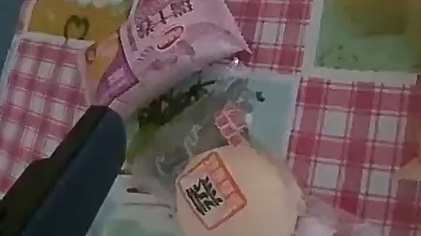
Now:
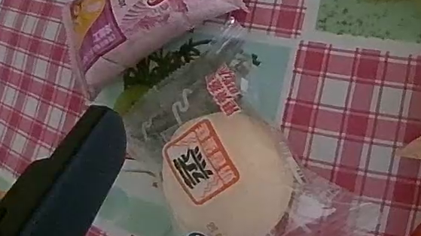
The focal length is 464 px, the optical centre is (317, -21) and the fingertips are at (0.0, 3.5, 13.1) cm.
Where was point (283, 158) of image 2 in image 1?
[288, 185]
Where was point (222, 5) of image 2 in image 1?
[226, 47]
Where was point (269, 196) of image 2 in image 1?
[276, 220]
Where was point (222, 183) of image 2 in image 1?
[231, 209]
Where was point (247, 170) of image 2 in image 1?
[254, 196]
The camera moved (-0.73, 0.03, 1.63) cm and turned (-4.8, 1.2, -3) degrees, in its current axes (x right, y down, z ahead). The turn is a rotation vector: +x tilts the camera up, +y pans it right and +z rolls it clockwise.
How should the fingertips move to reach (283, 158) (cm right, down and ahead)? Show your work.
In image 1: (288, 185)
Lens distortion: too large to triangulate
Depth ≈ 17.5 cm
Right of the camera ≈ -1.4 cm
Down from the camera ≈ 7.2 cm
Offset = (right, down, depth) − fingertips = (-1.4, 7.2, 17.5) − (0.0, 3.5, 13.1) = (-1.4, 3.7, 4.4) cm
Between the fingers? no
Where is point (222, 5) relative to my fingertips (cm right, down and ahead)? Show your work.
In image 1: (226, 47)
Lens distortion: small
Without the rotation = (226, 47) rotated by (4.8, -1.2, 3) degrees = (214, 3)
Shift in x = 214 − 222 = -8 px, too small to triangulate
Depth ≈ 21.1 cm
Right of the camera = (x − centre x) × depth / focal length = (222 − 317) × 21.1 / 464 = -4.3 cm
Down from the camera = (y − centre y) × depth / focal length = (5 − (-21)) × 21.1 / 464 = 1.2 cm
Offset = (right, down, depth) − fingertips = (-4.3, 1.2, 21.1) − (0.0, 3.5, 13.1) = (-4.3, -2.3, 8.0) cm
Between the fingers? no
